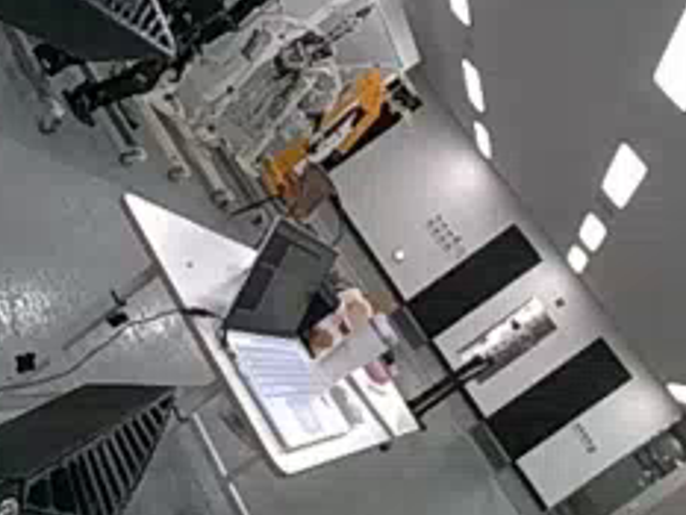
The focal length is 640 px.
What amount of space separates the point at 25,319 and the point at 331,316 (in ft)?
3.402

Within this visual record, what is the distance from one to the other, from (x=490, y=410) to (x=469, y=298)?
1.664 metres

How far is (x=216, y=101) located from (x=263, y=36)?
679 millimetres

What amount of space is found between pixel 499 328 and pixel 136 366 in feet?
23.921

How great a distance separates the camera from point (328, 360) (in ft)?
5.268

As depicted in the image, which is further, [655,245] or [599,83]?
[655,245]

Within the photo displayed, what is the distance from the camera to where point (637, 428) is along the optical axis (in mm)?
8983

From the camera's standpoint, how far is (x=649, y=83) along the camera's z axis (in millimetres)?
3664

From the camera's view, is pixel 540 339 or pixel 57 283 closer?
pixel 57 283

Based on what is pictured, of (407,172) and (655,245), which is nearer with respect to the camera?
(655,245)

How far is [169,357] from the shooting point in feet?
8.787

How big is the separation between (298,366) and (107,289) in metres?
1.416

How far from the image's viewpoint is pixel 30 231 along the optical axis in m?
2.351

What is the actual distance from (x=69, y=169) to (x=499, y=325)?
7164mm

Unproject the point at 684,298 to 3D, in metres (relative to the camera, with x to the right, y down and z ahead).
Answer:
(3.190, 0.390, 5.718)

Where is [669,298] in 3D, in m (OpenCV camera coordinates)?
(3.243, 0.414, 6.090)

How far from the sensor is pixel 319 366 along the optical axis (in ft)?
5.143

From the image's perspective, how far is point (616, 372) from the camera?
8.997 metres

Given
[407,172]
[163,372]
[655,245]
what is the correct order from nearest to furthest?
[163,372] < [655,245] < [407,172]

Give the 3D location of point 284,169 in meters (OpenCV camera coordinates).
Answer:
(-0.606, -0.943, 6.815)

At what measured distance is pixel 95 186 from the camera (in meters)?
3.028

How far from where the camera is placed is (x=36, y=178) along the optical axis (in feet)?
8.573

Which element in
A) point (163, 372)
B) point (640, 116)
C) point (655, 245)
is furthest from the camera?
point (655, 245)
